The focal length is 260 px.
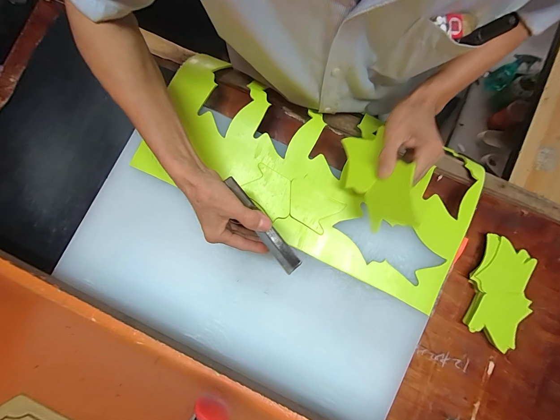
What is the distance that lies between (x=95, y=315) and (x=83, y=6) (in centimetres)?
37.8

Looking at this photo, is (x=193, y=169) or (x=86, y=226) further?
(x=86, y=226)

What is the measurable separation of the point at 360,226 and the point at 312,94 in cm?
22.3

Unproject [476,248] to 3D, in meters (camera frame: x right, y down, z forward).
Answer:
(0.358, 0.071, 0.478)

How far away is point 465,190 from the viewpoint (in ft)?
1.53

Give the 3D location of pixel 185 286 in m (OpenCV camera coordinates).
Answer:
(-0.159, 0.128, 0.440)

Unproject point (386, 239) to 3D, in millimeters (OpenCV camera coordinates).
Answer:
(178, 50, 436)

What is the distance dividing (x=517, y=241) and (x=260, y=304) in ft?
1.53

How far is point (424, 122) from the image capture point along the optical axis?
1.143ft

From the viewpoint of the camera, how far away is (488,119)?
1.20m

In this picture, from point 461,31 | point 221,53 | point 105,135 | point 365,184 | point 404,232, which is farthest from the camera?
point 221,53

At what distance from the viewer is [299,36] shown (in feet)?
0.96

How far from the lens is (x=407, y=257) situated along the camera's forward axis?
0.43 m

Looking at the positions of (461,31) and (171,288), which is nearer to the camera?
(461,31)

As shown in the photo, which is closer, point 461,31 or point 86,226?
point 461,31

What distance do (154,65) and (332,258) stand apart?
0.38m

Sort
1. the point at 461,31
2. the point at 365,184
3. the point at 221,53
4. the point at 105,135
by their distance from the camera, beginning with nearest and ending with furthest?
the point at 461,31
the point at 365,184
the point at 105,135
the point at 221,53

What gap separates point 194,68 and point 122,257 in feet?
1.19

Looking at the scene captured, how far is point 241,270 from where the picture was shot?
442mm

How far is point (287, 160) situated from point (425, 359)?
1.398ft

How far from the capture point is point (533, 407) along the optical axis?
0.44 meters

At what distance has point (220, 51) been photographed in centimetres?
108.1

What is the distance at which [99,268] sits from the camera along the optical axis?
1.440 feet
